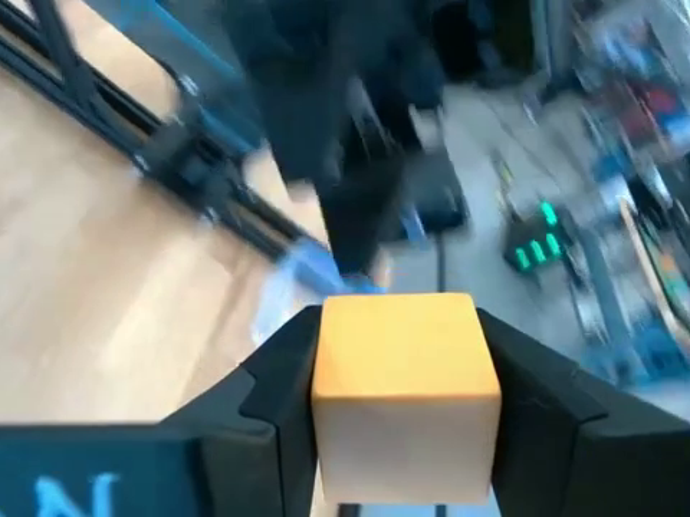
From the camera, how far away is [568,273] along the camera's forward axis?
3333 mm

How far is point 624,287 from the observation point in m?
2.938

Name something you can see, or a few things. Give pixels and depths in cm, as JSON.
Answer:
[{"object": "orange block", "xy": [404, 365], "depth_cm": 7.9}]

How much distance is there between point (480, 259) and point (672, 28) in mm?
2508

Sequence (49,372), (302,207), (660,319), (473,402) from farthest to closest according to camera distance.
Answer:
(660,319), (302,207), (49,372), (473,402)

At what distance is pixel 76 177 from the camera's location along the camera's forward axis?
0.520m

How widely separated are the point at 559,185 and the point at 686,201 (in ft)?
2.900

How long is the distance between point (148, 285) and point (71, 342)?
0.106m

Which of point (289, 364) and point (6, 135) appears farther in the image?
point (6, 135)

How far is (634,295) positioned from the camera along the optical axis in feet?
9.442

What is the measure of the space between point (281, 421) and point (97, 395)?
453mm

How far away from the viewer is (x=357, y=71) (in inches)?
5.86

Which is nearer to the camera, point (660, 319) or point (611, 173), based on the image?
point (660, 319)

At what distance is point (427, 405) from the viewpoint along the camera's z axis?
0.074m

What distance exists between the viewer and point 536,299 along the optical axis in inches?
136.16

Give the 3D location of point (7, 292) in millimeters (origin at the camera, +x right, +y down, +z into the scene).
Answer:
(-314, 32, 421)

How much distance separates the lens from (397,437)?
7.7 cm

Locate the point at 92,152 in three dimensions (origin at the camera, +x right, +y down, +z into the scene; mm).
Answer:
(-304, -127, 548)
